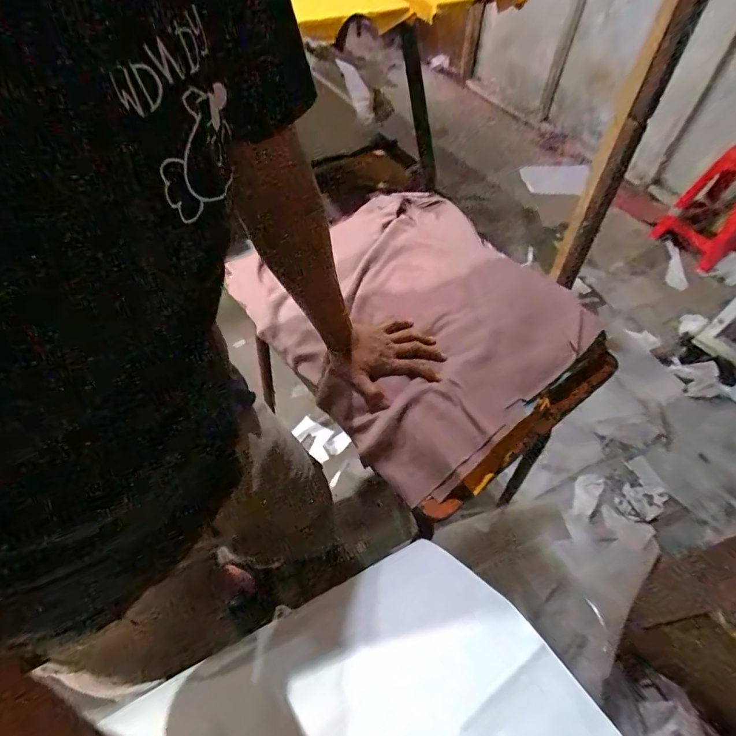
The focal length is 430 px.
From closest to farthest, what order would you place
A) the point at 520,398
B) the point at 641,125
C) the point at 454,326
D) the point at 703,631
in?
the point at 520,398
the point at 454,326
the point at 703,631
the point at 641,125

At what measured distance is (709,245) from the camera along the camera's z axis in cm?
212.3

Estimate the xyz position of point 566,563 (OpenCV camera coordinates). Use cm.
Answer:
(56.9, 56.1, 124.4)

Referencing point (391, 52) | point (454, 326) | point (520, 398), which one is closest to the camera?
point (520, 398)

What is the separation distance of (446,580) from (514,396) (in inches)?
12.76

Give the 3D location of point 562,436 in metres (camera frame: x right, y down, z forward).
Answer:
(0.679, 0.238, 1.510)

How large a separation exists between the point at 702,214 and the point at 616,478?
1.563 metres

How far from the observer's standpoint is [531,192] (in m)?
2.527

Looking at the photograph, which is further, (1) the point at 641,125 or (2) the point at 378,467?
(1) the point at 641,125

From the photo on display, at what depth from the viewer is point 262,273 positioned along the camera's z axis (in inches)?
29.16

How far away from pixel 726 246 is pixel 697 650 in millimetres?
1817

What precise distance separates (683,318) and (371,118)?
177.3 cm

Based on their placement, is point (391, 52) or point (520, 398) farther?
point (391, 52)

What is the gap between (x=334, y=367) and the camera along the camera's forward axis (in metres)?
0.654

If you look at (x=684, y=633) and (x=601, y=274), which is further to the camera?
(x=601, y=274)

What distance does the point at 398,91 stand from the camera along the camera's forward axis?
2126 mm

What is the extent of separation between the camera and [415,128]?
7.080 feet

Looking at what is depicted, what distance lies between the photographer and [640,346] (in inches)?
74.35

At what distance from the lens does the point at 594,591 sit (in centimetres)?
118.0

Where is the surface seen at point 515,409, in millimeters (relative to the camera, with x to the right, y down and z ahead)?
(220, 62, 646)

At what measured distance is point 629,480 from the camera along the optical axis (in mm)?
1421

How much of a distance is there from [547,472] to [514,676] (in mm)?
1151

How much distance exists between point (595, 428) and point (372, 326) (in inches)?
45.48
